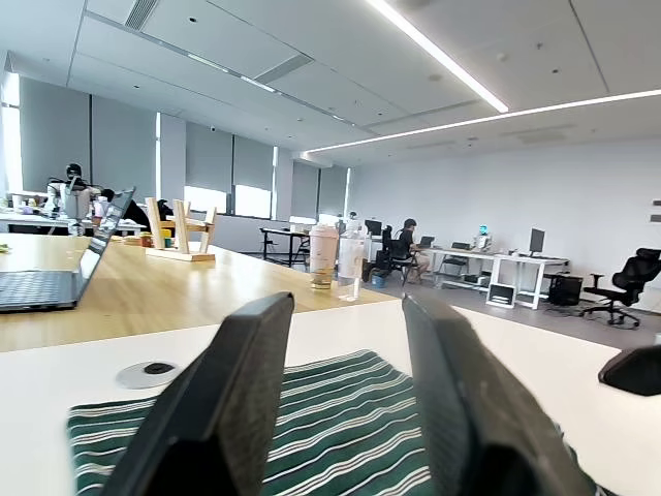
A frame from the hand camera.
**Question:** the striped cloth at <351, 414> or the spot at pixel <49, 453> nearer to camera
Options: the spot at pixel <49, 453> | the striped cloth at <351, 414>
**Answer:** the spot at pixel <49, 453>

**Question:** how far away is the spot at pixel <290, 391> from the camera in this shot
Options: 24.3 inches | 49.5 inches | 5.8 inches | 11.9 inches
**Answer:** 11.9 inches

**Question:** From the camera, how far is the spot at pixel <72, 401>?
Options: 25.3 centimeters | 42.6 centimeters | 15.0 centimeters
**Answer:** 25.3 centimeters

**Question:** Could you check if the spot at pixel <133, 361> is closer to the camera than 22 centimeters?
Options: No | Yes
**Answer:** No

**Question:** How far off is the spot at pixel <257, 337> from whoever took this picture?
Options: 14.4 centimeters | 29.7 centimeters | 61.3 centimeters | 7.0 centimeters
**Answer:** 7.0 centimeters

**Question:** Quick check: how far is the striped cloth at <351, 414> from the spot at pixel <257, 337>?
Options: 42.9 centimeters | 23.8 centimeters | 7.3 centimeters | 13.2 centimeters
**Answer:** 23.8 centimeters

